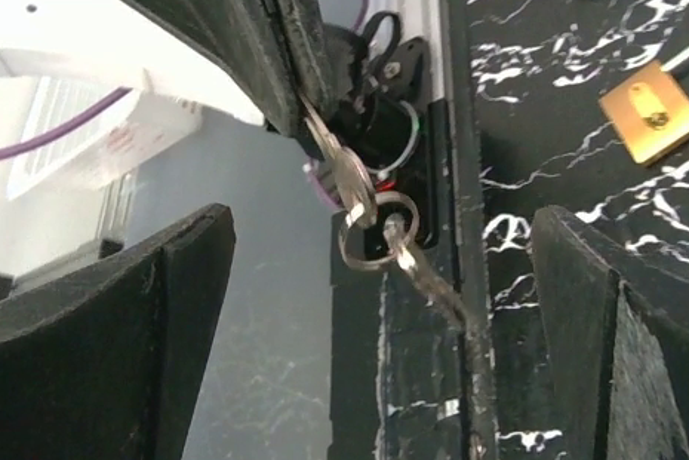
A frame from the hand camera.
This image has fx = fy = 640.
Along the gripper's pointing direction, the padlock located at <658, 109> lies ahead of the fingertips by 18 centimeters.
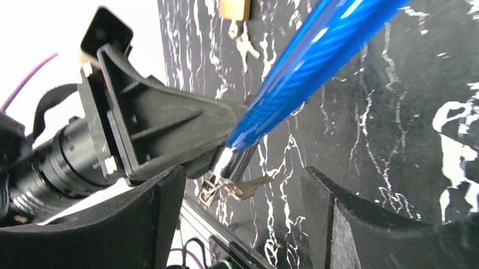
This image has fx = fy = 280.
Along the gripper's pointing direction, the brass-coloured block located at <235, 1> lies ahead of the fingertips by 24 centimeters.
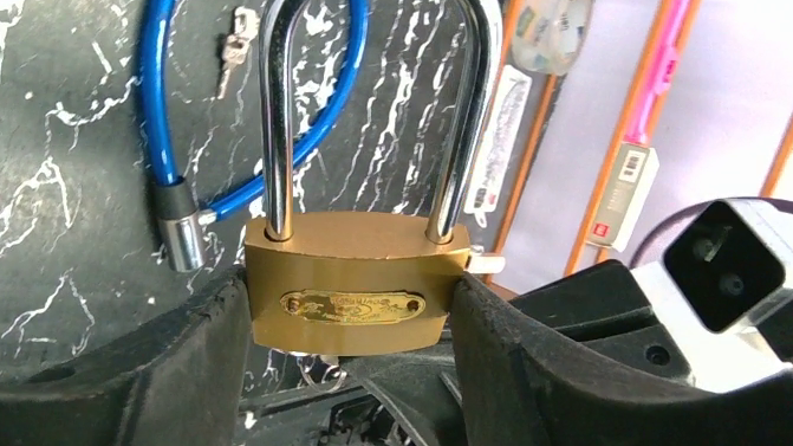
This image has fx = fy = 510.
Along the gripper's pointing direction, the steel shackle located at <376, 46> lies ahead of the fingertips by 30 centimeters.
